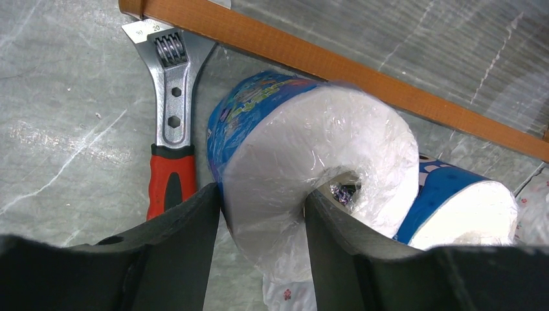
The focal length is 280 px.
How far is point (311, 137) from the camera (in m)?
0.128
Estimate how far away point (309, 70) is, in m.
0.200
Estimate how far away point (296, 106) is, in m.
0.122
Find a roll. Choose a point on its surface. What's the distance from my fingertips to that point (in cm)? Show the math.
Where the fingertips would meet: at (262, 190), depth ~ 14.9 cm
Roll: at (300, 129), depth ~ 12.5 cm
Forward = object depth - fingertip depth = 12.5 - 14.9 = -2.4 cm
Right of the fingertips ~ 1.8 cm
Down from the fingertips ~ -3.0 cm
Distance = sqrt(forward**2 + right**2 + down**2) = sqrt((-2.4)**2 + 1.8**2 + (-3.0)**2) = 4.2 cm
